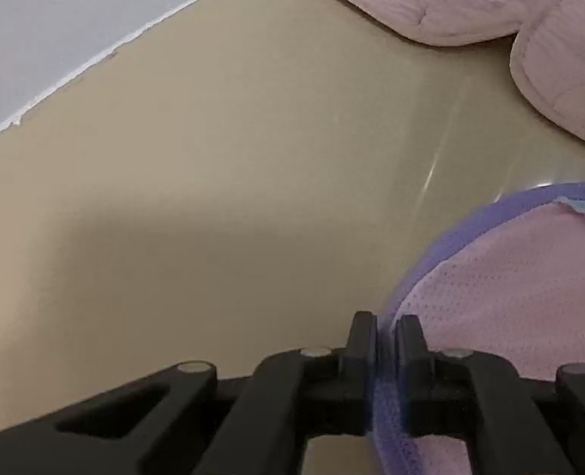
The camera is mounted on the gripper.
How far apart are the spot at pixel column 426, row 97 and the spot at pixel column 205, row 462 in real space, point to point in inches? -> 9.7
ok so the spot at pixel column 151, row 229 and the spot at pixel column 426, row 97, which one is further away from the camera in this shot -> spot at pixel column 426, row 97
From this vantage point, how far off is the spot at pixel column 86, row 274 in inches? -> 7.3
